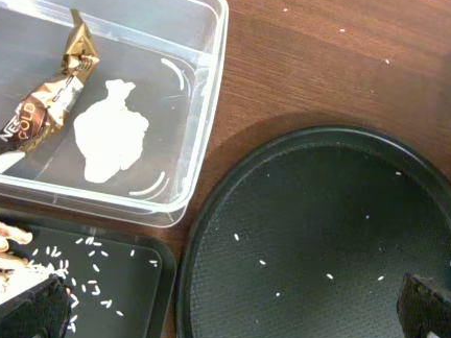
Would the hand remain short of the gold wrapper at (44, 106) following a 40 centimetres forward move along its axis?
Nope.
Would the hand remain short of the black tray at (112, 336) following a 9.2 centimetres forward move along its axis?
Yep.
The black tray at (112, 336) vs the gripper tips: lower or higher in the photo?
Lower.
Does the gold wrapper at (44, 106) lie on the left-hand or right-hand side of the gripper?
left
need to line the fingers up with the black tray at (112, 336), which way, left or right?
left
